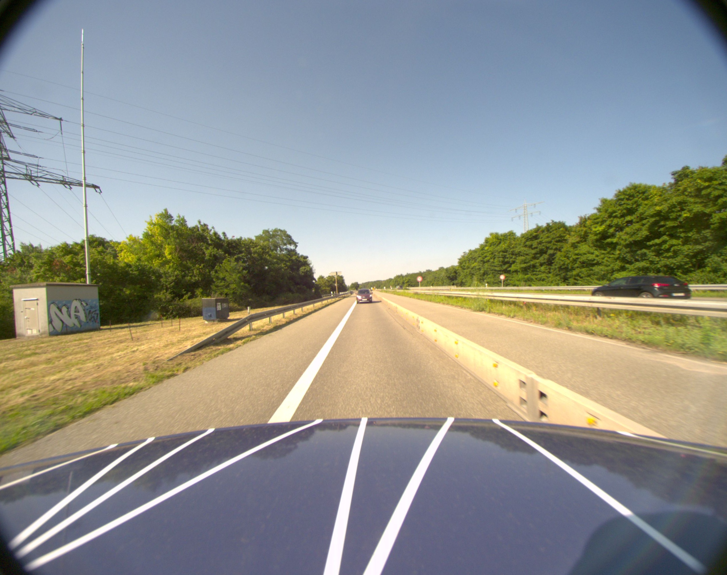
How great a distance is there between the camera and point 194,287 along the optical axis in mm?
27134

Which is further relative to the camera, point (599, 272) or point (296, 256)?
point (296, 256)

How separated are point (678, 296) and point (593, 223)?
18.0 meters

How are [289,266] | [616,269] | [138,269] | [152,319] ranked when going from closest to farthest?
[152,319] → [138,269] → [616,269] → [289,266]

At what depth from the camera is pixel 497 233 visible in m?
46.5

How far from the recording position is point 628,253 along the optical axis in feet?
76.9

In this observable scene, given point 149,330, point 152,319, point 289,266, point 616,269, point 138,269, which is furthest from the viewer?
point 289,266

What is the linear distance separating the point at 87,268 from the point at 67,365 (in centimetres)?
1817

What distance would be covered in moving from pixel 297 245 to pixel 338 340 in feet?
126

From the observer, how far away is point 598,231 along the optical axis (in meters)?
24.8

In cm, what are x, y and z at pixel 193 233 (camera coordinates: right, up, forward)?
(-2058, 683, 3069)

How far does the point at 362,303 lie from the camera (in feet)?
86.2

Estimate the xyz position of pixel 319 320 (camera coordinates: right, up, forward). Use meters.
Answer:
(-2.50, -1.64, 13.88)

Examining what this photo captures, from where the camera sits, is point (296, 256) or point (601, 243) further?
point (296, 256)

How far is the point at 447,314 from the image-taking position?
589 inches

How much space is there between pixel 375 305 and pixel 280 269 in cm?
1722

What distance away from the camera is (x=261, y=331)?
10.3 meters

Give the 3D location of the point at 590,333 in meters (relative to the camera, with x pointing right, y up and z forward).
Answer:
(6.61, -1.25, 7.46)

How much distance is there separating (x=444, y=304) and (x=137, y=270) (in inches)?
1076

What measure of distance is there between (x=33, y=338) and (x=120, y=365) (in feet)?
45.7

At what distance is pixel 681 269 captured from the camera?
2005 centimetres

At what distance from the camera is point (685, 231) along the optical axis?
19.2m

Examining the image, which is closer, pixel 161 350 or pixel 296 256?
pixel 161 350
